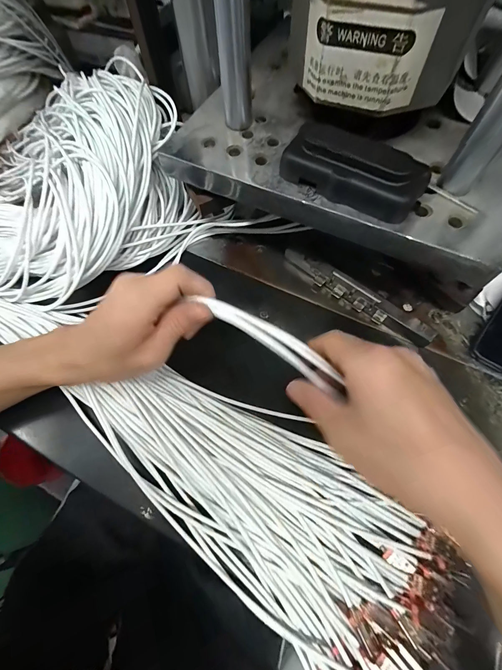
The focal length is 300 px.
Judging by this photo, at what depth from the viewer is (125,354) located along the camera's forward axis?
21.6cm

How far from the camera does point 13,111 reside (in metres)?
0.512

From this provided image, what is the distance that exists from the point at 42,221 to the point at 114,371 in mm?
190

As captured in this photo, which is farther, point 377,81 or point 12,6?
point 12,6

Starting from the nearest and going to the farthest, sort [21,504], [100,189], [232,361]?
[100,189], [232,361], [21,504]

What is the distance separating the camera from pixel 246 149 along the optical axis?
263 mm

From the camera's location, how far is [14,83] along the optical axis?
503mm

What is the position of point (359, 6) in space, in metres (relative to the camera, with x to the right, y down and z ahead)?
(0.063, -0.191, 0.175)

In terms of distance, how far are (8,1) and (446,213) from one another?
2.351ft

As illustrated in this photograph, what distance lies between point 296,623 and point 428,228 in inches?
11.81

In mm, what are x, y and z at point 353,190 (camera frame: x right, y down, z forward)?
(75, -105, 220)

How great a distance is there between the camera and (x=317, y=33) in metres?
0.196

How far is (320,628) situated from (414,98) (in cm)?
38.1

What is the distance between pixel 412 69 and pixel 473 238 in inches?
4.60

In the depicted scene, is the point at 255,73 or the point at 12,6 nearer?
the point at 255,73

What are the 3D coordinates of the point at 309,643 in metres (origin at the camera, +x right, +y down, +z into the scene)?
(0.041, 0.214, 0.209)

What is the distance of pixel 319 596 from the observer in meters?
0.215

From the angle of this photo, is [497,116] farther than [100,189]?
No

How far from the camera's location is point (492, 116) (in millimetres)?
186

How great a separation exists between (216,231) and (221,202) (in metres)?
0.086

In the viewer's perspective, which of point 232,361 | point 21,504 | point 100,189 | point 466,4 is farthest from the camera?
point 21,504

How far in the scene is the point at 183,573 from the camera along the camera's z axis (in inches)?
14.85

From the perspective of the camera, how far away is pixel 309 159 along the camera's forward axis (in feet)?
0.736
